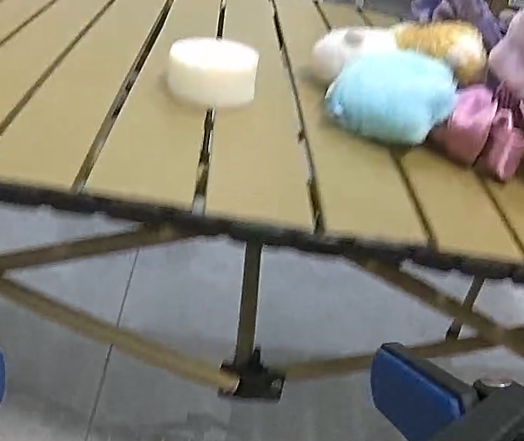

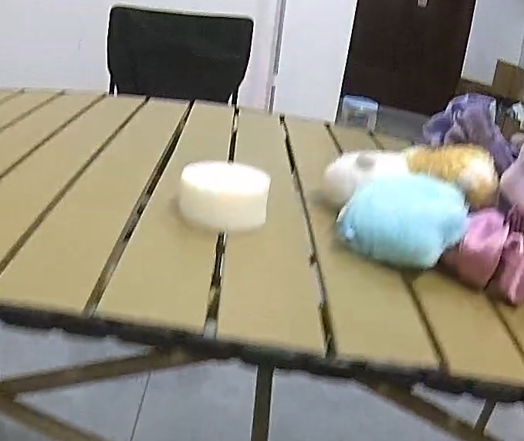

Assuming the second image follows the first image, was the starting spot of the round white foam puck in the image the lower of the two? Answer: No.
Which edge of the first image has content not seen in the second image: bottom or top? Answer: Bottom.
